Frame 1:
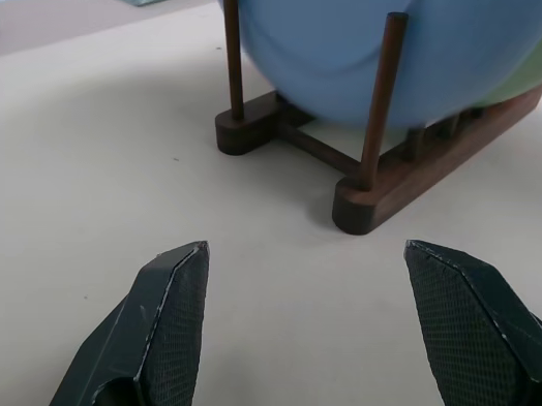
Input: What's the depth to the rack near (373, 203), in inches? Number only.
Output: 7.3
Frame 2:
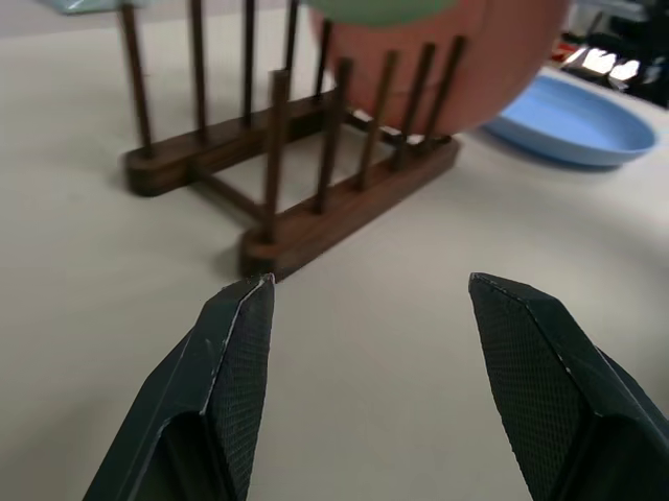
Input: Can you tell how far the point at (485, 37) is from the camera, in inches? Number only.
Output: 9.4
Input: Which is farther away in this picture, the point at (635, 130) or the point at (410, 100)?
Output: point at (635, 130)
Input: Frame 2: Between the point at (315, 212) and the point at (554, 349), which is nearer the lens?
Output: point at (554, 349)
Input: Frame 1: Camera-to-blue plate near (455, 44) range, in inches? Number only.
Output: 5.6
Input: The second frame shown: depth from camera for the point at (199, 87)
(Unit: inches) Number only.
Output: 9.2
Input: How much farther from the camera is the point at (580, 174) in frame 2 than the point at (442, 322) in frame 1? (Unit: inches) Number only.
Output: 11.0
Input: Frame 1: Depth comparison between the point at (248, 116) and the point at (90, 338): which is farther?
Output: point at (248, 116)
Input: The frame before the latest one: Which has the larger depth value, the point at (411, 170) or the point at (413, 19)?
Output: point at (411, 170)
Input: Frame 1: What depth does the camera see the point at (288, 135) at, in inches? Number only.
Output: 9.9
